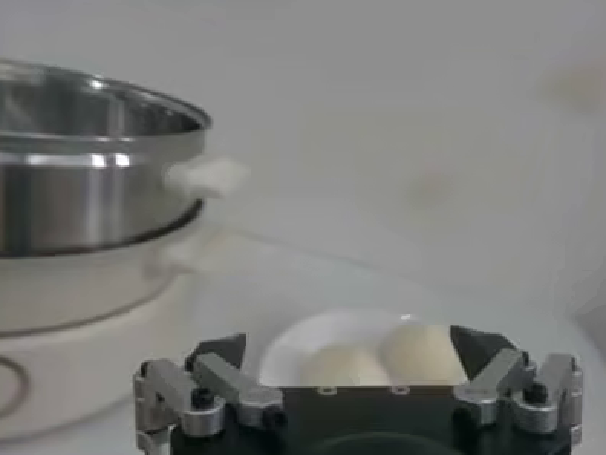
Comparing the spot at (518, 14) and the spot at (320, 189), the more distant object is the spot at (320, 189).
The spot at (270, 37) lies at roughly 72 cm from the camera.
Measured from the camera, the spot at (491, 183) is 72 cm away.
